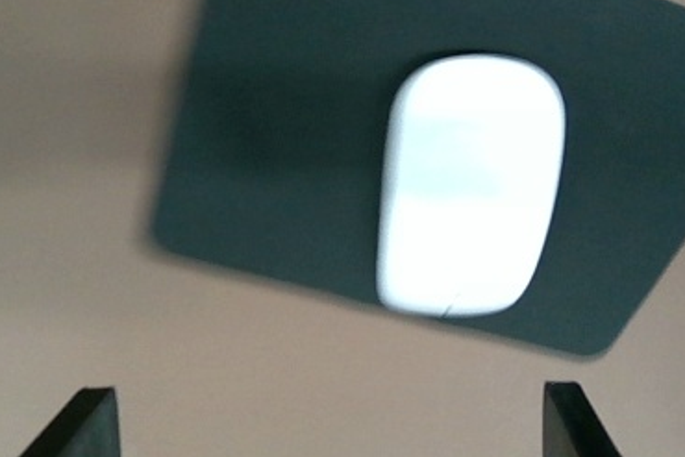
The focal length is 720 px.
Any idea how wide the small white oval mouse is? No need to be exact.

64 mm

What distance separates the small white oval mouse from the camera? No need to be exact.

258 mm

